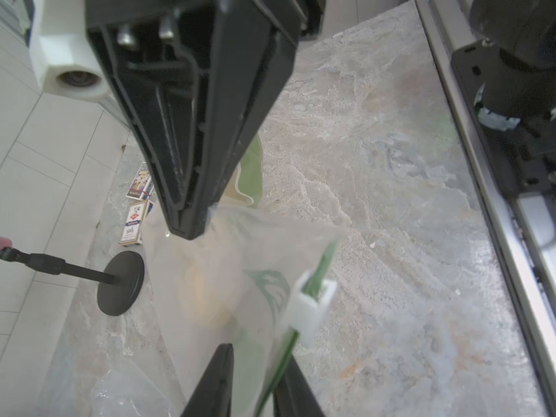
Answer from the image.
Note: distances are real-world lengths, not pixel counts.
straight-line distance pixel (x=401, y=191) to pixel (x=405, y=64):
19.6 centimeters
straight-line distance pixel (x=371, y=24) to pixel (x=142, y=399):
65.3 centimeters
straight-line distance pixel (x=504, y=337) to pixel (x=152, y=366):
39.9 centimeters
